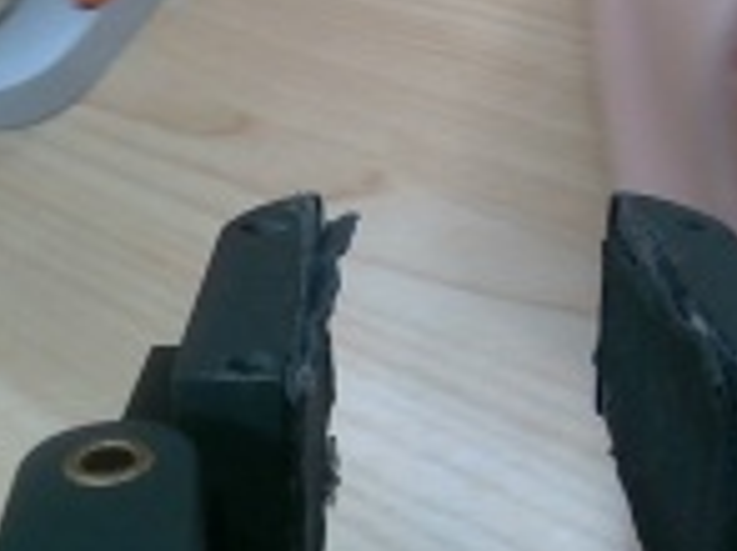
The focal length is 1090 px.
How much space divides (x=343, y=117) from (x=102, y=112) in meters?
0.054

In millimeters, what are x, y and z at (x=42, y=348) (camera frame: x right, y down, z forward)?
(-63, 14, 211)

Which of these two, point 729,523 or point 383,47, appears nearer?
point 729,523

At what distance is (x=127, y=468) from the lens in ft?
0.239

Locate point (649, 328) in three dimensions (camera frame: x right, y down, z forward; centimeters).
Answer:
(2.3, 0.4, 9.0)

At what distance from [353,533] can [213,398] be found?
112mm

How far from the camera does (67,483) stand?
0.069 metres

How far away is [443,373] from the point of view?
193 mm

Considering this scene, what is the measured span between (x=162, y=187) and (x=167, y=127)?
1.5 cm

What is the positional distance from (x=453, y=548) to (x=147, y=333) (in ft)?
0.234

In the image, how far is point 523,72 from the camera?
0.220 meters

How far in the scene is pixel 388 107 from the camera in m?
0.223

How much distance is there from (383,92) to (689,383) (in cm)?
15.2

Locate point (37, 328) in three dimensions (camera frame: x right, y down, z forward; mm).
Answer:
(-64, 10, 214)

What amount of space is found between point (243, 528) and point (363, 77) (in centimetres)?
16.1

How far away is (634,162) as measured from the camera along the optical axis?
0.188 metres

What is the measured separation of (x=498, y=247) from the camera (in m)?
0.202

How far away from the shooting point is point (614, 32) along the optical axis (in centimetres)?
19.9

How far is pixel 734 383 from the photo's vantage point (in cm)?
7.4
